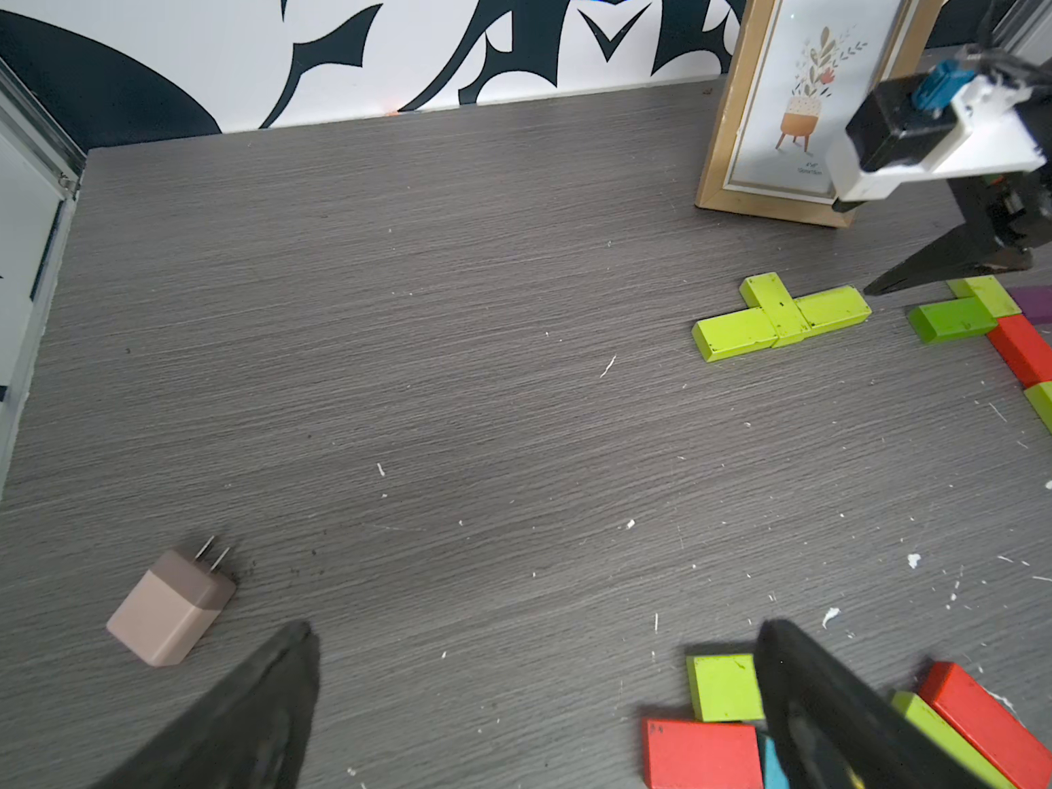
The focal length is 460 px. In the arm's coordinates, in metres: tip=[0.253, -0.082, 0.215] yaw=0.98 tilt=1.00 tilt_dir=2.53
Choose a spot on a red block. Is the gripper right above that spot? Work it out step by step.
Red block: at (700, 757)
Going straight down, the gripper lands at: (517, 667)
Error right in the picture ≈ 0.097 m
Error up in the picture ≈ -0.039 m
Picture right, in the arm's axes = (cos(yaw), sin(yaw)) = (cos(0.98), sin(0.98)) = (0.557, 0.830)
Picture up, in the arm's axes = (-sin(yaw), cos(yaw)) = (-0.830, 0.557)
Move = error right × picture right + error up × picture up = 0.097 × (0.557, 0.830) + (-0.039) × (-0.830, 0.557) = (0.086, 0.059) m
New position = tip + move = (0.253, -0.082) + (0.086, 0.059) = (0.339, -0.023) m
Length of the move = √(0.086² + 0.059²) = 0.104 m
Lined up (within 0.02 m)? 0.104 ≥ 0.02, so no
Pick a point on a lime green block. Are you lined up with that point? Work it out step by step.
Lime green block: at (723, 692)
Going straight down, the gripper lands at: (517, 667)
Error right in the picture ≈ 0.115 m
Error up in the picture ≈ -0.011 m
Picture right, in the arm's axes = (cos(yaw), sin(yaw)) = (cos(0.98), sin(0.98)) = (0.557, 0.830)
Picture up, in the arm's axes = (-sin(yaw), cos(yaw)) = (-0.830, 0.557)
Move = error right × picture right + error up × picture up = 0.115 × (0.557, 0.830) + (-0.011) × (-0.830, 0.557) = (0.073, 0.089) m
New position = tip + move = (0.253, -0.082) + (0.073, 0.089) = (0.326, 0.007) m
Length of the move = √(0.073² + 0.089²) = 0.115 m
Lined up (within 0.02 m)? 0.115 ≥ 0.02, so no
